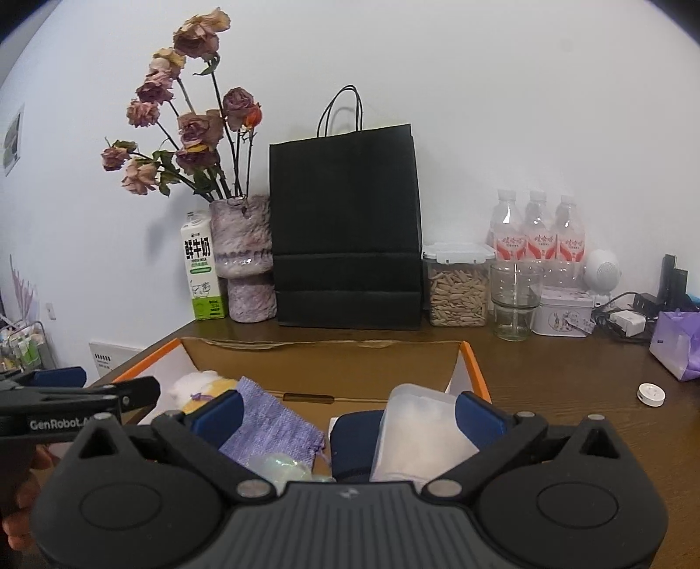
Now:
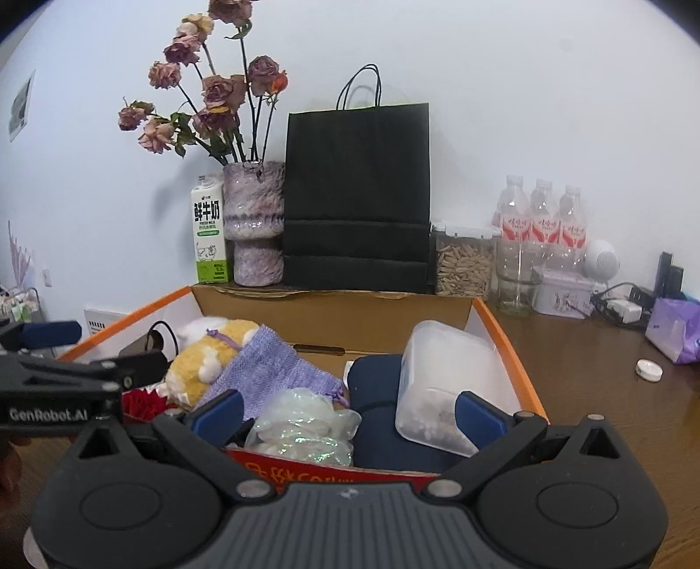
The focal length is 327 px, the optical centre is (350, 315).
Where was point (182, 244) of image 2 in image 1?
[176, 280]
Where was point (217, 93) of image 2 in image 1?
[193, 131]
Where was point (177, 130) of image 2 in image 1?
[160, 169]
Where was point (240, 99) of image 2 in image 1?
[218, 135]
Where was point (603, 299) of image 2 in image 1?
[605, 311]
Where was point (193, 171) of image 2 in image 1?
[182, 206]
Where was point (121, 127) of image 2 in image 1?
[106, 168]
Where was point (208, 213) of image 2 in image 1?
[199, 250]
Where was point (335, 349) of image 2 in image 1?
[324, 397]
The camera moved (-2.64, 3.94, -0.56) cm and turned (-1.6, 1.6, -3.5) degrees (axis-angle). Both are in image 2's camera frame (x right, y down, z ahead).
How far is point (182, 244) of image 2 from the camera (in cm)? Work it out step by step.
Match in image 1: (176, 280)
Lens distortion: too large to triangulate
Depth ≈ 74.8 cm
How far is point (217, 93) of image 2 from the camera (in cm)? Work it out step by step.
Match in image 1: (193, 131)
Lens distortion: too large to triangulate
Depth ≈ 39.2 cm
